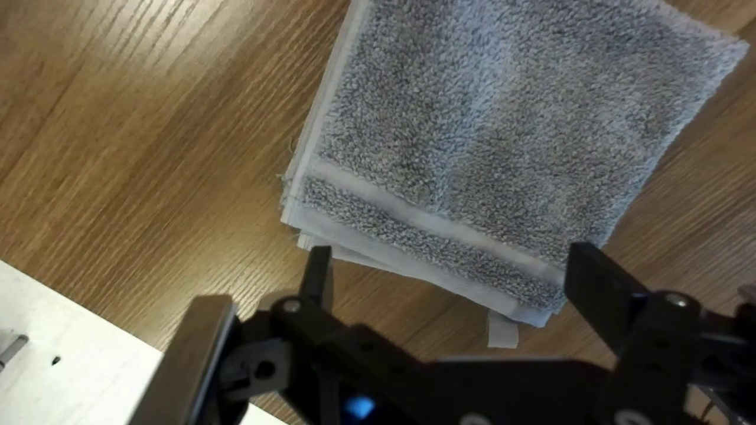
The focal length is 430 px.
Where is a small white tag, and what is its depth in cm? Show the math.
Position in the image: (502, 330)
Edges: (486, 329), (518, 329)
Size in pixels = 518 − 486 = 32 px
Actual size ≈ 1.9 cm
Distance from the camera = focal length × actual size ÷ size in pixels = 430 × 1.9 ÷ 32 = 25.5 cm
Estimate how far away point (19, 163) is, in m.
0.234
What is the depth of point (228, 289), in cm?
27.1
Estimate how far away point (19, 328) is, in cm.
134.9
